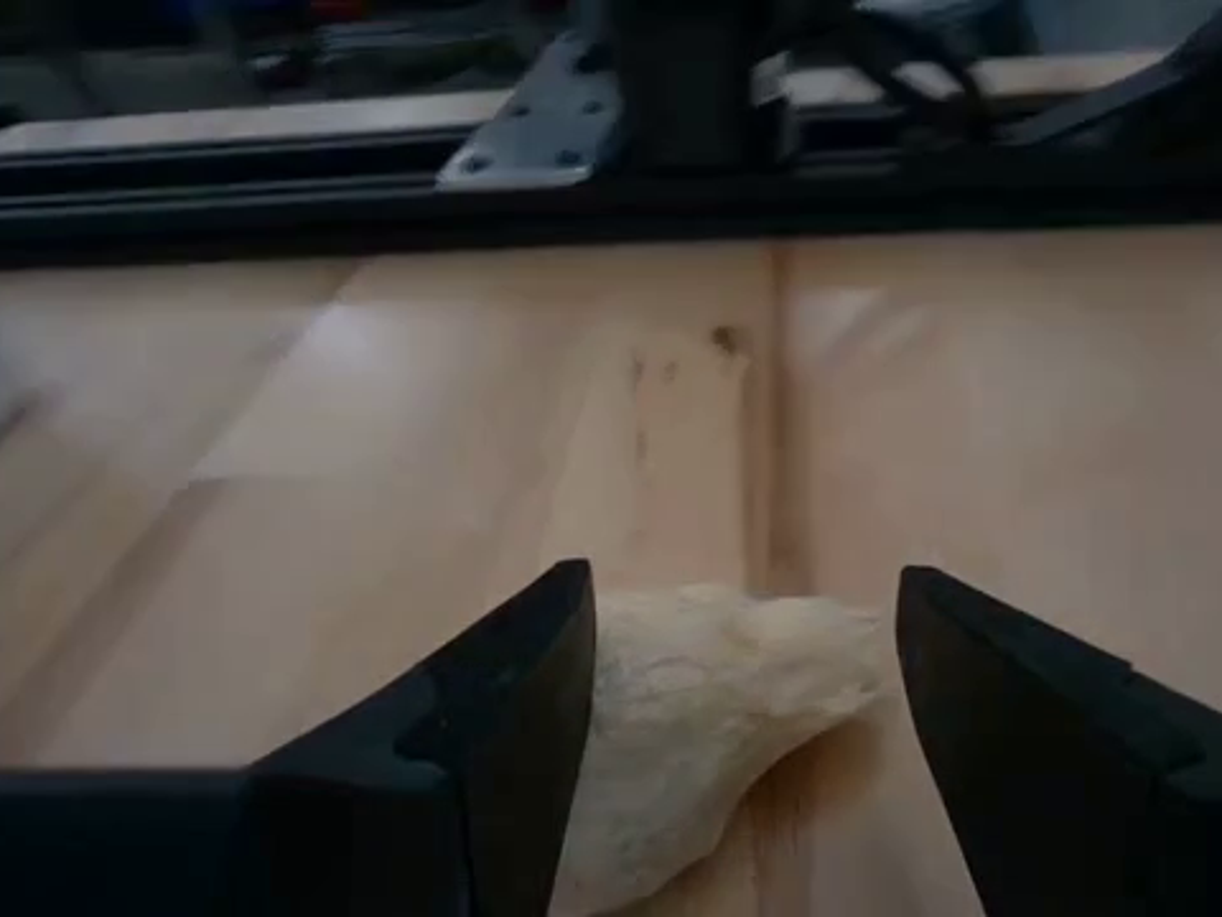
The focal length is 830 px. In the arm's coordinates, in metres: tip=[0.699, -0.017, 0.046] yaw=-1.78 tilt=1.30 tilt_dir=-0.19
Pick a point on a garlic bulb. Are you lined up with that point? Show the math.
Garlic bulb: pixel (691, 714)
Where the gripper would land if lowered vertically: (762, 673)
Gap right in the image ≈ -0.010 m
Gap up in the image ≈ -0.006 m
Image right, in the arm's axes = (cos(yaw), sin(yaw)) = (cos(-1.78), sin(-1.78)) = (-0.208, -0.978)
Image up, in the arm's axes = (-sin(yaw), cos(yaw)) = (0.978, -0.208)
Move = gap right · image right + gap up · image up = -0.010 · (-0.208, -0.978) + (-0.006) · (0.978, -0.208) = (-0.004, 0.011) m
New position = tip + move = (0.699, -0.017) + (-0.004, 0.011) = (0.695, -0.006) m
Distance to move = √((-0.004)² + 0.011²) = 0.012 m
Lined up (within 0.02 m)? 0.012 < 0.02, so yes
